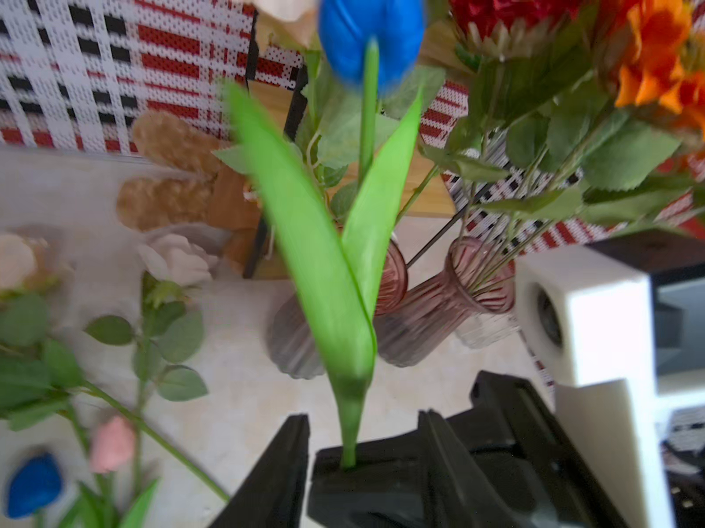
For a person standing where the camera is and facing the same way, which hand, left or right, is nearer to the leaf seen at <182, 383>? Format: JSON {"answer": "left"}
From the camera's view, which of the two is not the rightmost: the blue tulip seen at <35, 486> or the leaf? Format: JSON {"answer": "the blue tulip"}
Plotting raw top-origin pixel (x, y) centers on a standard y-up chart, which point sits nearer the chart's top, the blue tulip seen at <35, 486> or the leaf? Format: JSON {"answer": "the blue tulip"}
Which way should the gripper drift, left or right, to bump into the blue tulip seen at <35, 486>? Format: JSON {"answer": "left"}
